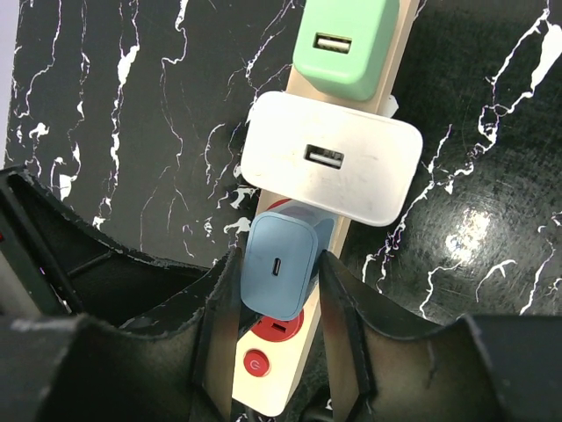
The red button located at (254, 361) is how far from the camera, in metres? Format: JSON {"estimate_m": 0.195}
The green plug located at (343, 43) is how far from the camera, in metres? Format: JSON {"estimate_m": 0.112}
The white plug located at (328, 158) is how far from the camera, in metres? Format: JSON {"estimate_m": 0.109}
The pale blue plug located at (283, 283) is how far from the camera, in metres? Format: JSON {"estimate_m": 0.134}
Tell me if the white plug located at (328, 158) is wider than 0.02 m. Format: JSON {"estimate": true}
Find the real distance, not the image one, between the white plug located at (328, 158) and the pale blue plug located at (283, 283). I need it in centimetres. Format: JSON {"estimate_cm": 5.3}
